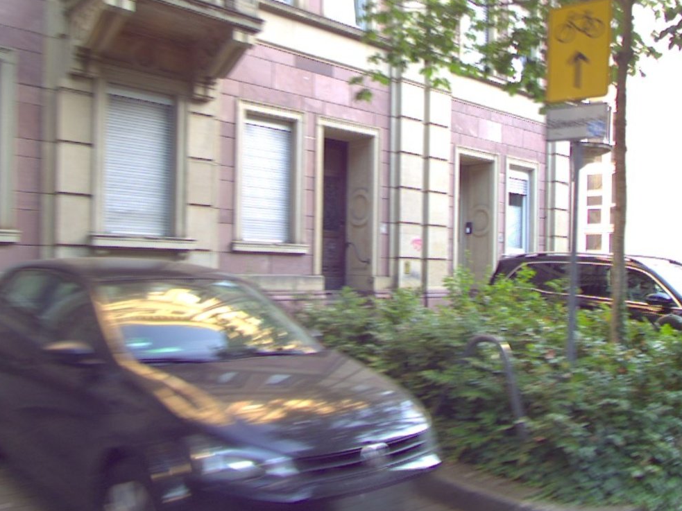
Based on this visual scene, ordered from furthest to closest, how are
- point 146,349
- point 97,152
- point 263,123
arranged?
point 263,123 → point 97,152 → point 146,349

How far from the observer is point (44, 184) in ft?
26.0

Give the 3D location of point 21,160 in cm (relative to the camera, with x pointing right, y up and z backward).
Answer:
(-373, 107, -778)

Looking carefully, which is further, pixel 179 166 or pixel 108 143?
pixel 179 166

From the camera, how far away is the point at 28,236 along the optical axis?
7.84 metres

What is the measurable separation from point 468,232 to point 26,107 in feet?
31.9

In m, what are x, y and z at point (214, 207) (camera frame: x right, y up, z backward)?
(-1.79, 0.65, -9.56)

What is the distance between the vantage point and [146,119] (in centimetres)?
892

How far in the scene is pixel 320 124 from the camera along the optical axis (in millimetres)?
11139

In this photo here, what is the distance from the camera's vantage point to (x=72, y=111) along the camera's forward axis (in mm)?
8080

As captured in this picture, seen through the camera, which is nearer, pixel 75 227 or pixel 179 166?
pixel 75 227

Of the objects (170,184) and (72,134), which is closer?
(72,134)

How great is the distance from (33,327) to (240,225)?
6.00 m

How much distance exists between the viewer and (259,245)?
10174 mm

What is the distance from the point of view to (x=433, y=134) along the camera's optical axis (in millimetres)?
12935

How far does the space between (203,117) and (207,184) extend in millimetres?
872

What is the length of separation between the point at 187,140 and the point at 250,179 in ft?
4.65

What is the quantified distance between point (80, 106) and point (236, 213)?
2.66 meters

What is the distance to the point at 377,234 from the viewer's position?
39.6 ft

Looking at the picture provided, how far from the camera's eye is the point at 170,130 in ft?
30.1

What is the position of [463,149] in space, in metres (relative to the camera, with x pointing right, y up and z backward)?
(2.39, 2.00, -13.83)

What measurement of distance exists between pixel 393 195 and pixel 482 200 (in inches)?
130

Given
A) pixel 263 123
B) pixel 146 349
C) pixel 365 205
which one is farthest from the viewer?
pixel 365 205
